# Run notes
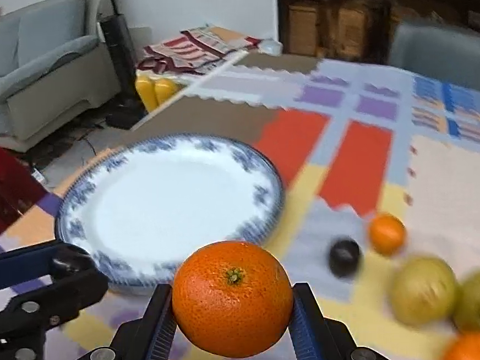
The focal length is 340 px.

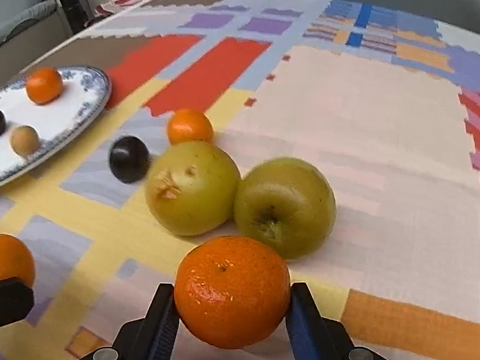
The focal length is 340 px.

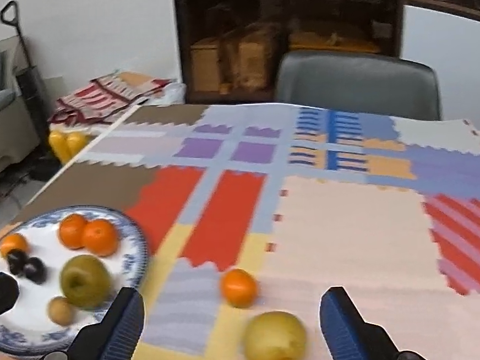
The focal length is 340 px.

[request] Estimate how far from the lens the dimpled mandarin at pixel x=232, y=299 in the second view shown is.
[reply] It's about 98mm away.
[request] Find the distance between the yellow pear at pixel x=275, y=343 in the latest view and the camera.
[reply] Looks like 218mm.
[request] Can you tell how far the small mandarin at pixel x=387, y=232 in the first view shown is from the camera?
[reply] That's 245mm.
